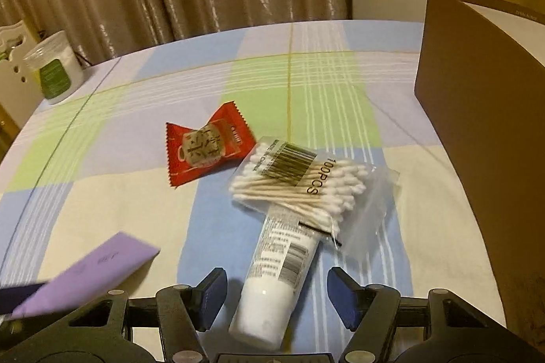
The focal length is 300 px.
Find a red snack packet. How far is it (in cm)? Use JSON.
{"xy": [194, 151], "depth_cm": 21.4}
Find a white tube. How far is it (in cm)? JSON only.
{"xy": [286, 247], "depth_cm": 15.8}
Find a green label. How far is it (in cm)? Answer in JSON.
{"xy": [54, 78], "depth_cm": 33.3}
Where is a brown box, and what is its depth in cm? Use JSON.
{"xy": [501, 105], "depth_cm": 12.6}
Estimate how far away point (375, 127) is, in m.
0.24
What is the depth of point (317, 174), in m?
0.18
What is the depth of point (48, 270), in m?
0.19
